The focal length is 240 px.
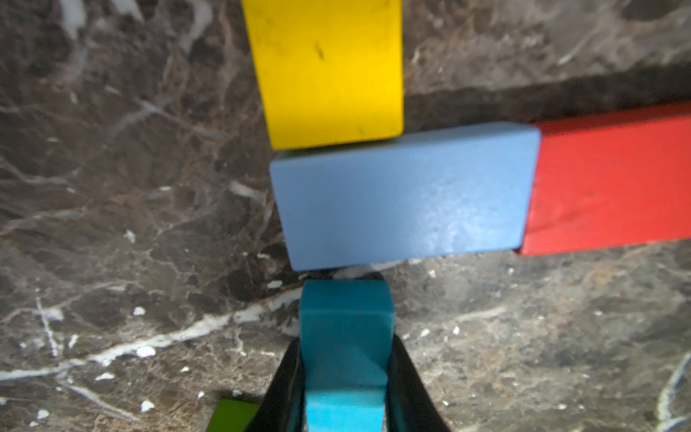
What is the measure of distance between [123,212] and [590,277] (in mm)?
153

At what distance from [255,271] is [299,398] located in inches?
1.64

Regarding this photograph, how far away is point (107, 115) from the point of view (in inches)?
2.56

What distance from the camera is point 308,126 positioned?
5.1 centimetres

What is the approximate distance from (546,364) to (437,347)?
4.5cm

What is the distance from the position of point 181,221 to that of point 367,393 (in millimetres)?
81

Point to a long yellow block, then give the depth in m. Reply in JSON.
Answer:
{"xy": [325, 67], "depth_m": 0.047}

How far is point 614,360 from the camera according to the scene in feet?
0.312

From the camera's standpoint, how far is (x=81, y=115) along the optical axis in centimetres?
6.5

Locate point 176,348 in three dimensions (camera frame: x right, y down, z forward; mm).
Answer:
(-66, 52, 97)

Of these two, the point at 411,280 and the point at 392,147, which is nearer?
the point at 392,147

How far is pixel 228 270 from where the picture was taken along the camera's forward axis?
0.083m

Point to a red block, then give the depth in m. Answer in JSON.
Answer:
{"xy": [614, 182], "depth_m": 0.054}

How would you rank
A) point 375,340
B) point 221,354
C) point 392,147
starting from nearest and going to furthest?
point 392,147 < point 375,340 < point 221,354

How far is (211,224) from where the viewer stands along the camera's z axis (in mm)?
77

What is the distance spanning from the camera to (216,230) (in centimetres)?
7.7

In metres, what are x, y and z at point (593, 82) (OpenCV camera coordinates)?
(0.063, -0.030, 0.060)

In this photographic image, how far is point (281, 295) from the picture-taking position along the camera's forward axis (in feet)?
0.284

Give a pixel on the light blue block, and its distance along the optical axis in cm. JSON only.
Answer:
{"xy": [404, 195], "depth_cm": 5.6}

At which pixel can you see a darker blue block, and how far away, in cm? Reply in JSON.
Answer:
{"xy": [345, 321], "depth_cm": 7.4}
